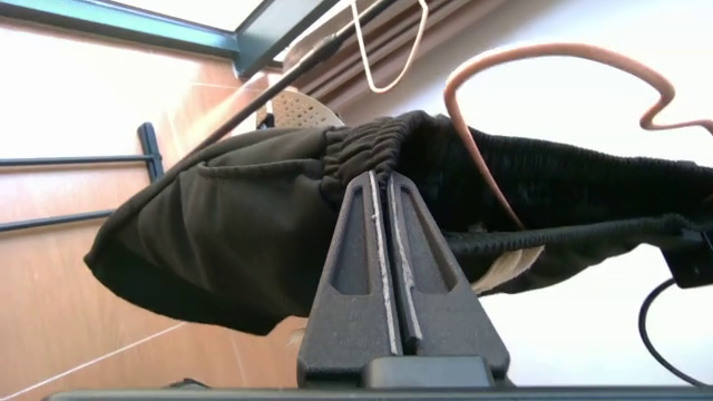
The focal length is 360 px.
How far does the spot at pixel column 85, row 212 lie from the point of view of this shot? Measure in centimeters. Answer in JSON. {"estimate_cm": 96.7}
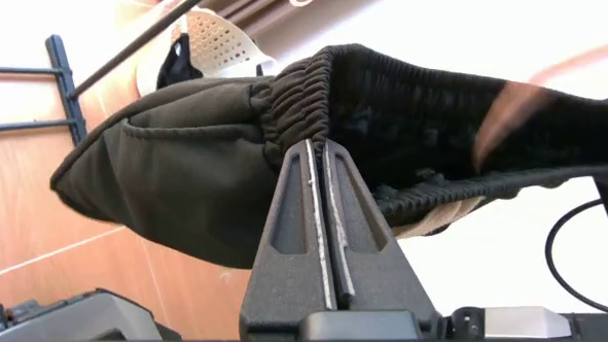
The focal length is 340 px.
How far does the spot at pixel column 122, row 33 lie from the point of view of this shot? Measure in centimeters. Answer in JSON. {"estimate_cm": 119.8}
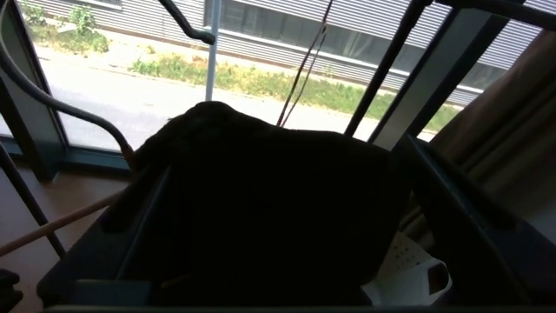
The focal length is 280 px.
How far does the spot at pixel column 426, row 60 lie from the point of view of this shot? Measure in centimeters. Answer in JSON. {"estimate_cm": 61.8}
